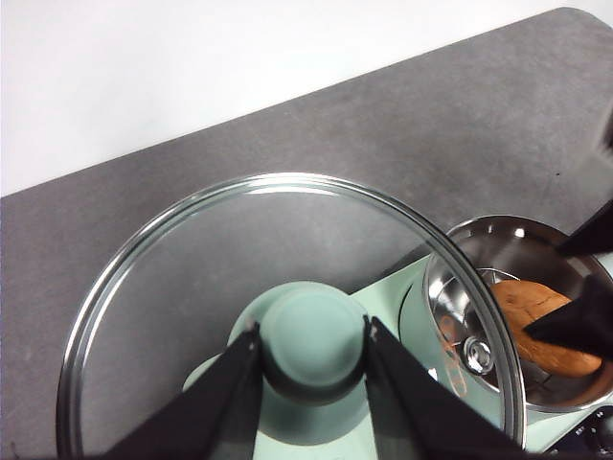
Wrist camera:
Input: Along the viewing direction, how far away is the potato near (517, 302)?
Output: About 34.8 cm.
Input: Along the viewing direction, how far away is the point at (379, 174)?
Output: About 56.8 cm.
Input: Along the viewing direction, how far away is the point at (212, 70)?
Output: About 52.1 cm.
